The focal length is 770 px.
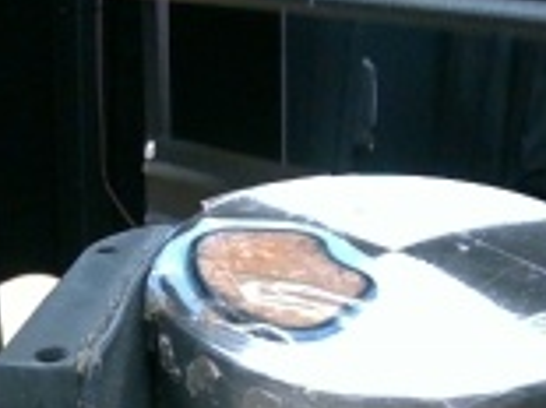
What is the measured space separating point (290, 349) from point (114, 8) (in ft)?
5.36

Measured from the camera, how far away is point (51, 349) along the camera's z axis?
72 millimetres

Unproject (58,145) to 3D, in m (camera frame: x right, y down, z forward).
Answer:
(-0.473, -0.128, 1.731)

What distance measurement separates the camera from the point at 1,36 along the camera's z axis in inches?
60.64

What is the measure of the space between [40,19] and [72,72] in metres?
0.12

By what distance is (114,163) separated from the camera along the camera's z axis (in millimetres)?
1752

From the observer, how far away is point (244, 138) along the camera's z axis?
5.474 feet

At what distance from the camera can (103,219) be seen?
178.2 centimetres

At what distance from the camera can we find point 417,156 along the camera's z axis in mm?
2134

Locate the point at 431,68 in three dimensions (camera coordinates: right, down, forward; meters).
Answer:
(0.432, -0.367, 2.069)

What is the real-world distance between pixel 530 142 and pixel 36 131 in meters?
1.28

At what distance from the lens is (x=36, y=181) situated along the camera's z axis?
67.19 inches

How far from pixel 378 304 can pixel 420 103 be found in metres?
2.06

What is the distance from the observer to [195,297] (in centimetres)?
8.1

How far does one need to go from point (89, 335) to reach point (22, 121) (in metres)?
1.65

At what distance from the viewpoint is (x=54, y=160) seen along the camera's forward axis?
1738mm

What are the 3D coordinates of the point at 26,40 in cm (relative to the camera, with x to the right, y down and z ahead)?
(-49.7, -33.1, 159.4)
